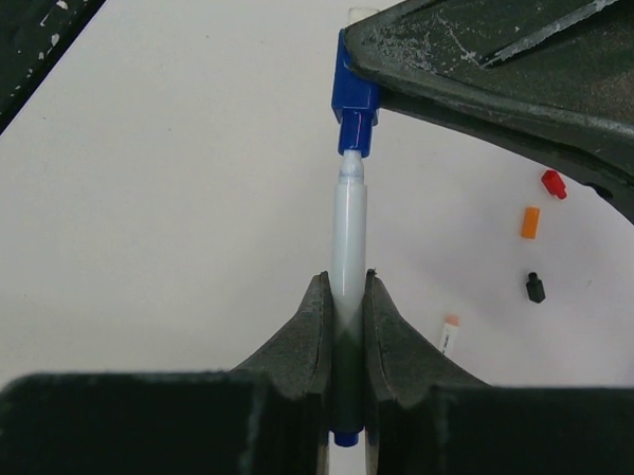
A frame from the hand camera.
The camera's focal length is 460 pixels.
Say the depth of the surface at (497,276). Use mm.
Around 433mm.

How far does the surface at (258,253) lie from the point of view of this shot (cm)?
The camera is 32.0cm from the surface at (258,253).

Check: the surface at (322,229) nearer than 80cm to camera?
Yes

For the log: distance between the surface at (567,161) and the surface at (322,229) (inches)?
9.0in or so.

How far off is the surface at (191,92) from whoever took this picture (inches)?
It's roughly 10.9in from the lens.

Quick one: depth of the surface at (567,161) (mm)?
It's 117mm away.

